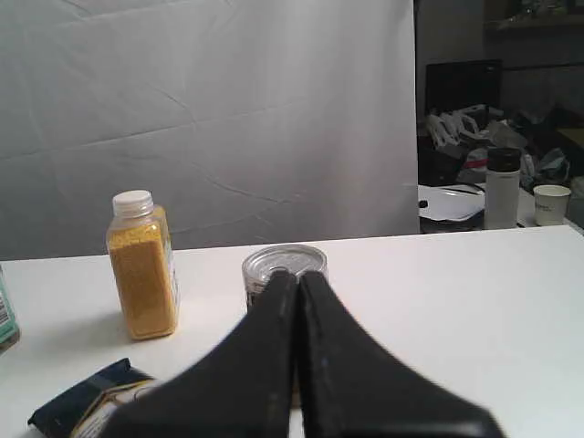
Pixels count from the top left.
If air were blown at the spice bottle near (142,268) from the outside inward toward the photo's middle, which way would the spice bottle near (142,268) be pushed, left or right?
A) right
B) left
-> A)
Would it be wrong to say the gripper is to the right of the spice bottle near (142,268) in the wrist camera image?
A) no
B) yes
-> A)
